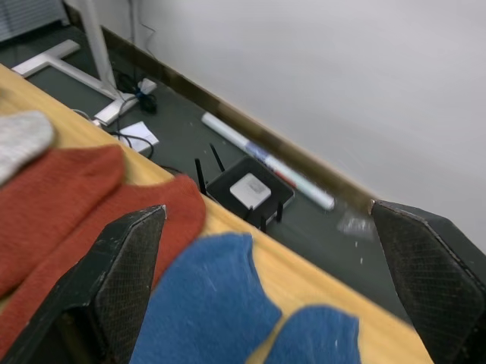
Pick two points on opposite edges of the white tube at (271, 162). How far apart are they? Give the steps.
Physical size ≈ 61.3 cm
Opposite edges: (204, 114), (333, 206)
Apparent size = √((333 − 204)² + (206 − 114)²) = 158 px
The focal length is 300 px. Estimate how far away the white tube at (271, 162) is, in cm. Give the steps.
Distance from the camera = focal length × physical size / apparent size = 300 × 61.3 / 158 = 116.4 cm
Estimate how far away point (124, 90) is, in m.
1.22
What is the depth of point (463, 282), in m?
0.06
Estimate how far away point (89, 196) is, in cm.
24.1
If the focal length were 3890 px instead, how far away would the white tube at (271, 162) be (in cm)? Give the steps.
Distance from the camera = focal length × physical size / apparent size = 3890 × 61.3 / 158 = 1509.2 cm
